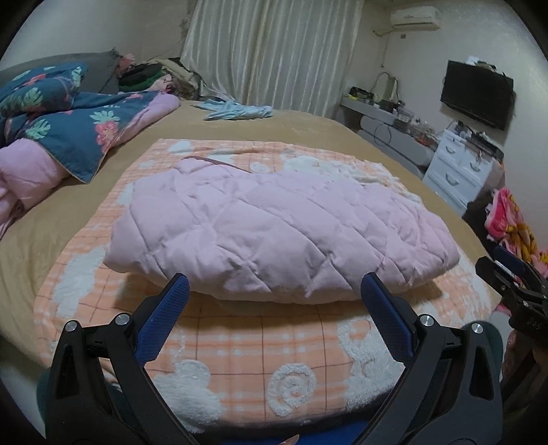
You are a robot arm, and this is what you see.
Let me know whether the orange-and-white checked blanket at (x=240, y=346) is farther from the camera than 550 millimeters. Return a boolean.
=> False
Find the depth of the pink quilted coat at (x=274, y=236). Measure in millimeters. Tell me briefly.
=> Close to 239 millimeters.
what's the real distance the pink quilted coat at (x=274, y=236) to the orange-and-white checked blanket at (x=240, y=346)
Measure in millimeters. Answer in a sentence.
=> That's roughly 144 millimeters.
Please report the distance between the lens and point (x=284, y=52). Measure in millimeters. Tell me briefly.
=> Depth: 2127 millimeters.
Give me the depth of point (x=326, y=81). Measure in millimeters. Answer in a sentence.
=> It's about 2429 millimeters away.
